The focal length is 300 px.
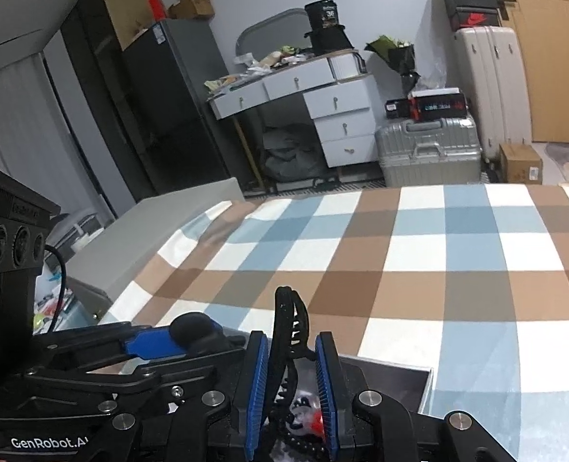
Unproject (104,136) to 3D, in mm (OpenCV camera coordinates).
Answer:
(-1717, -946, 2381)

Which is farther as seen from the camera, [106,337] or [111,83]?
[111,83]

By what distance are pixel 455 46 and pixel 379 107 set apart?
611mm

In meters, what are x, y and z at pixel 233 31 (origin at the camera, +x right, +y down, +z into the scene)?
(-0.387, -1.507, 1.842)

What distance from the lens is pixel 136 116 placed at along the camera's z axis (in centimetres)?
211.7

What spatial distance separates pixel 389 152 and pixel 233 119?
1.060 metres

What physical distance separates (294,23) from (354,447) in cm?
210.5

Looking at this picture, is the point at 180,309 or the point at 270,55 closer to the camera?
the point at 180,309

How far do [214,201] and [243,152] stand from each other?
1.602 m

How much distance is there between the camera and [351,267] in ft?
1.021

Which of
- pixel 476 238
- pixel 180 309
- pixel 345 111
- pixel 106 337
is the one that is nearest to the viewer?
pixel 106 337

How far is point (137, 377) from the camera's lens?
0.304ft

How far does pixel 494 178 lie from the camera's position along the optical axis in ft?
3.822

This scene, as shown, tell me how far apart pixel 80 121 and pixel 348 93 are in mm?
2607

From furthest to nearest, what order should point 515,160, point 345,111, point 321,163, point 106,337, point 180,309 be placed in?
point 321,163 > point 345,111 > point 515,160 > point 180,309 > point 106,337

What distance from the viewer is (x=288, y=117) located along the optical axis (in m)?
2.058

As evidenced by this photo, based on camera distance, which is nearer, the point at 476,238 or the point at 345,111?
the point at 476,238

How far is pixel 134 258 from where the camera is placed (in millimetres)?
441

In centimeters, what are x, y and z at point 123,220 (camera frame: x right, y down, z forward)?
(-44.1, -3.9, 73.3)

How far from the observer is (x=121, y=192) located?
2723 millimetres

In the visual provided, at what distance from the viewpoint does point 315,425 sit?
145mm

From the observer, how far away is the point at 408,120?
118.0 centimetres

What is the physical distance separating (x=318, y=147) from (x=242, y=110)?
0.527 meters
